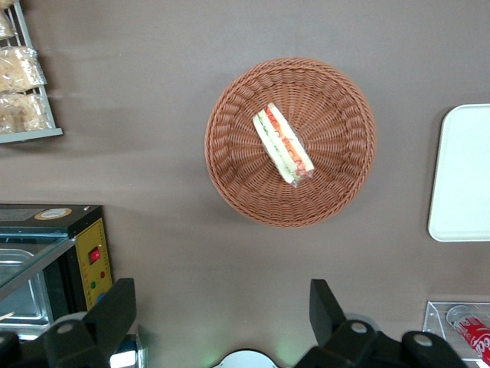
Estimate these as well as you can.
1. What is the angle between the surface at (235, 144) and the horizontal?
3°
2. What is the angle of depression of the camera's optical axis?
74°
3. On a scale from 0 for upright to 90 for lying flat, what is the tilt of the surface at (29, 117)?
78°
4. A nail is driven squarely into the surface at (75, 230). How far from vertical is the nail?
88°
